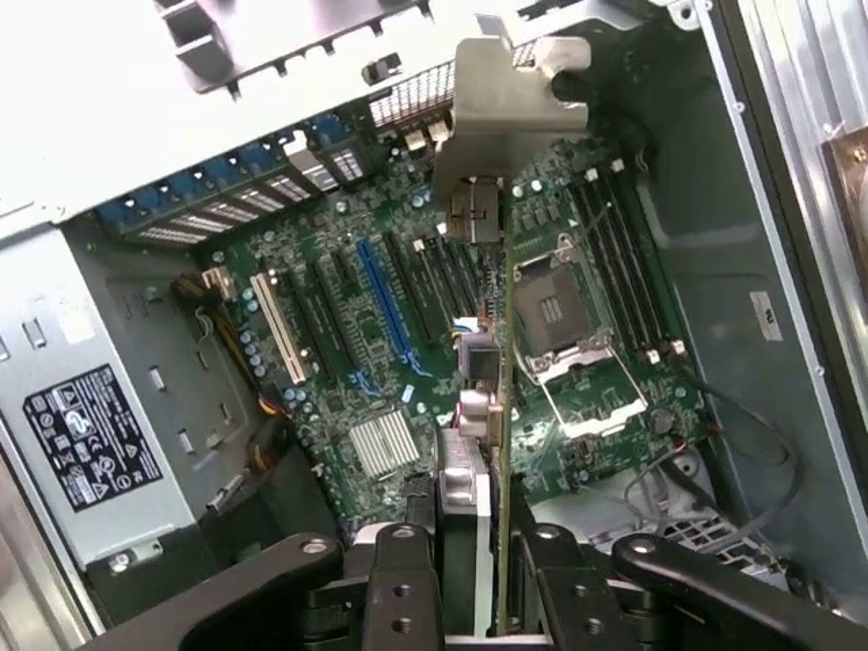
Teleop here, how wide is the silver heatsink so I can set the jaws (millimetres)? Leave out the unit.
42
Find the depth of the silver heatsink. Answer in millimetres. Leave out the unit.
413
